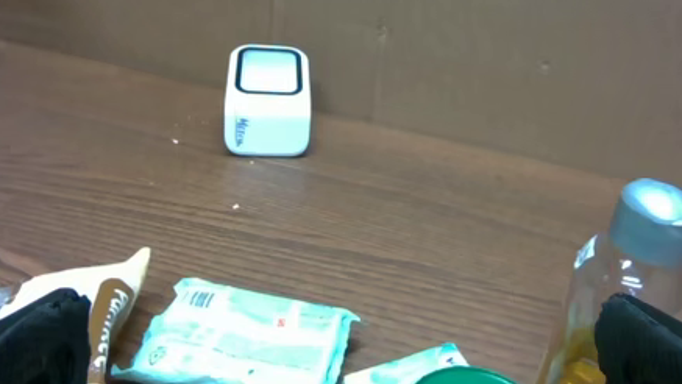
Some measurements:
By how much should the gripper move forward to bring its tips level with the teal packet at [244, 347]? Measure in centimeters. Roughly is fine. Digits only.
14

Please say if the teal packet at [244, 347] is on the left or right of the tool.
left

